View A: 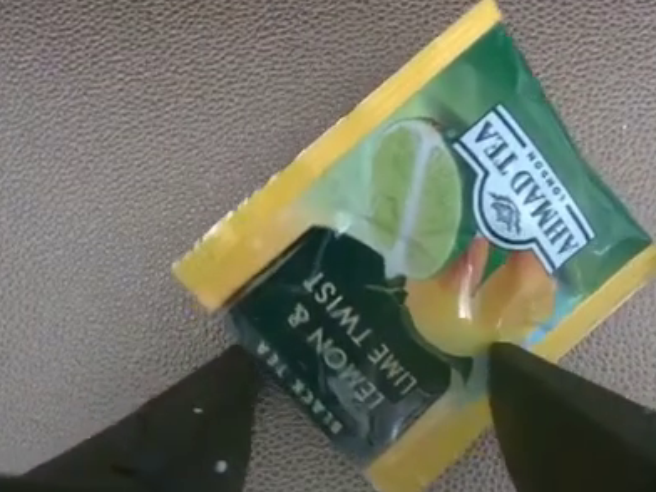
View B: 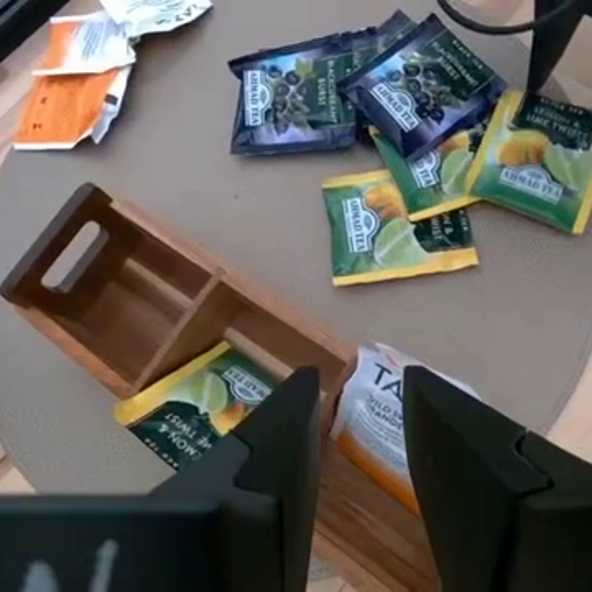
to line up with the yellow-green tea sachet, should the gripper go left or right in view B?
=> right
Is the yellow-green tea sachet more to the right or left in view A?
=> right
